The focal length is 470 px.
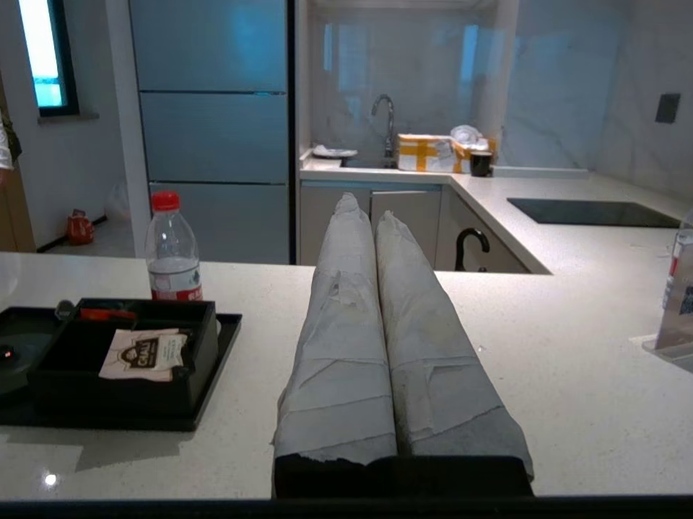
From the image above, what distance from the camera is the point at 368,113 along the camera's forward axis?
8.419ft

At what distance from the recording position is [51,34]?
3.885 meters

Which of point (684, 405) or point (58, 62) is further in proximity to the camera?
point (58, 62)

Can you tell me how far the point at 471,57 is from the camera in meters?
2.468

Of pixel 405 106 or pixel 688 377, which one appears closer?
pixel 688 377

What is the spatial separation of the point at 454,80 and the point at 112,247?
288.7 centimetres

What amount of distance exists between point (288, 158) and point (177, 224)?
4.978 feet

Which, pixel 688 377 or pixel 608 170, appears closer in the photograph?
pixel 688 377

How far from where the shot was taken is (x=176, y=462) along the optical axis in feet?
1.425

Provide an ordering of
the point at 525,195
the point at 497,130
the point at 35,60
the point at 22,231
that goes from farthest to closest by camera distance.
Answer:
the point at 35,60, the point at 22,231, the point at 497,130, the point at 525,195

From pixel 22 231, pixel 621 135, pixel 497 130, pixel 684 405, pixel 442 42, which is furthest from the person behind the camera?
pixel 22 231

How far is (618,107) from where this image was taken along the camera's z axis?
190.4cm

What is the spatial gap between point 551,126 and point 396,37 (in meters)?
0.943

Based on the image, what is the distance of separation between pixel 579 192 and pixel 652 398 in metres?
1.388

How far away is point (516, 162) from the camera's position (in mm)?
2089

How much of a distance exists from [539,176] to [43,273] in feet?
6.331

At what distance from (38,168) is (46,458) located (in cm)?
382.9

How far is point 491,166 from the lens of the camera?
2104mm

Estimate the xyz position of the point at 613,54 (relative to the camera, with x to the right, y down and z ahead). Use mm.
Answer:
(1088, -840, 1928)

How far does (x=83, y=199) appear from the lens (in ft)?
13.369

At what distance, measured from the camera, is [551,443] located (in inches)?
18.88

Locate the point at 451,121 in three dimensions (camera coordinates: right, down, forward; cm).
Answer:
(57.4, -76.1, 259.1)

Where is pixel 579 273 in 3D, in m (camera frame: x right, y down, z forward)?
(0.468, 0.029, 0.952)
